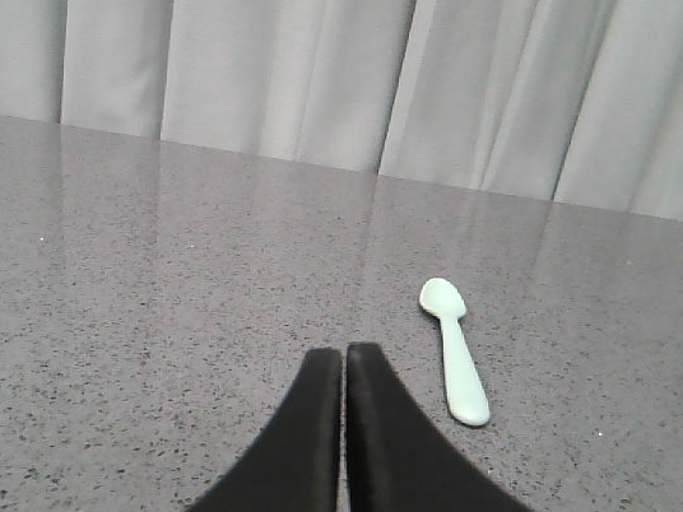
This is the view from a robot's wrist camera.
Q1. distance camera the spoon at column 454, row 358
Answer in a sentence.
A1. The distance between the lens and the spoon at column 454, row 358 is 14.9 inches.

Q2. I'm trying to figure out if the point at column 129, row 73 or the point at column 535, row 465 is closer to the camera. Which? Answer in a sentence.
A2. Depth-wise, of the point at column 129, row 73 and the point at column 535, row 465, the nearer is the point at column 535, row 465.

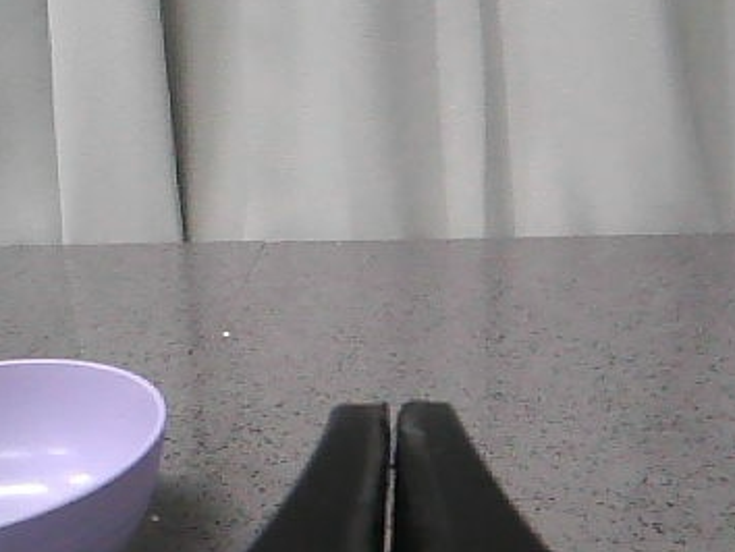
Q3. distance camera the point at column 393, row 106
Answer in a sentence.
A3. The distance between the lens and the point at column 393, row 106 is 30.8 inches.

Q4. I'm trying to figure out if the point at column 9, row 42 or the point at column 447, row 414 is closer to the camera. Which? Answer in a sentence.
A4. Depth-wise, of the point at column 9, row 42 and the point at column 447, row 414, the nearer is the point at column 447, row 414.

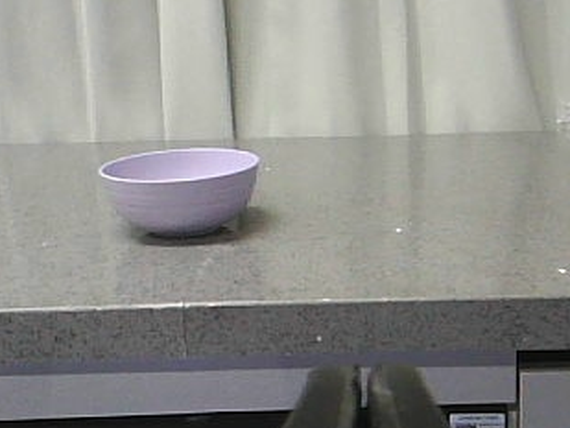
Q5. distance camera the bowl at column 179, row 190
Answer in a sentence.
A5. The distance between the lens and the bowl at column 179, row 190 is 28.8 inches.

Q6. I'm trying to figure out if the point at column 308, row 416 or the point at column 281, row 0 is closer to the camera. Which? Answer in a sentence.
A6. Depth-wise, of the point at column 308, row 416 and the point at column 281, row 0, the nearer is the point at column 308, row 416.

